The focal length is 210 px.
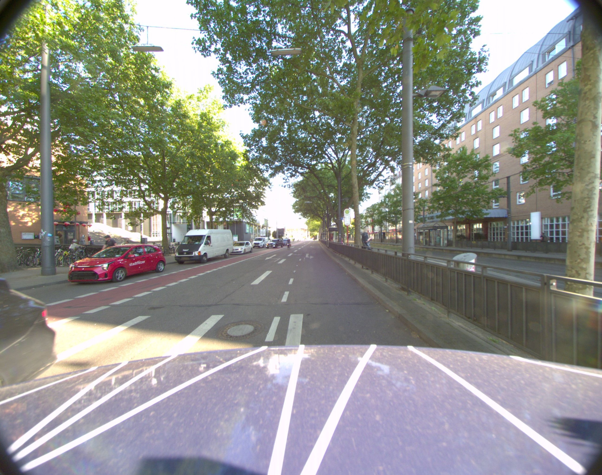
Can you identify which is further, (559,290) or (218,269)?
(218,269)

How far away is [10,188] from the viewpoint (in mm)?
10274

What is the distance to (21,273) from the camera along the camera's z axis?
414 inches

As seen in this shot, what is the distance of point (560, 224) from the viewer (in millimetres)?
29621

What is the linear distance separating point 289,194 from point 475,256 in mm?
19613

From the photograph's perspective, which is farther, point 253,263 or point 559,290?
point 253,263

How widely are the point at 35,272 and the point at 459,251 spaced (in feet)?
96.3

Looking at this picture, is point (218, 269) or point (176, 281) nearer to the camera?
point (176, 281)

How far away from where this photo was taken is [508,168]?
31202 millimetres

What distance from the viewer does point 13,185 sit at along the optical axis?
1033cm

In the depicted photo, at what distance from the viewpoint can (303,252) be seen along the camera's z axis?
2391cm

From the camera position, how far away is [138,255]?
974 cm

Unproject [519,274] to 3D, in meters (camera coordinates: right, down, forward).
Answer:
(9.74, 1.53, 9.46)

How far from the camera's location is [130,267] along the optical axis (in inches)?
353

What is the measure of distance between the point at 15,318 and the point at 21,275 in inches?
534

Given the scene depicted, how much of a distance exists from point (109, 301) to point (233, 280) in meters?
3.85

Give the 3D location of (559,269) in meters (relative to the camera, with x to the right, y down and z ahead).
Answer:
(12.62, 1.46, 10.36)

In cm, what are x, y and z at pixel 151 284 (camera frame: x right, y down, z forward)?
(-597, 177, 839)

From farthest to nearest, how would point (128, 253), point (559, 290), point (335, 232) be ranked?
point (335, 232) > point (128, 253) > point (559, 290)

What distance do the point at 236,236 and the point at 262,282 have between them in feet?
176

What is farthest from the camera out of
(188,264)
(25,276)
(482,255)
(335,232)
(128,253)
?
(335,232)

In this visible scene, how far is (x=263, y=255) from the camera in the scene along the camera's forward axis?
70.6 ft

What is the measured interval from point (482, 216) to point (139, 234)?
249 ft
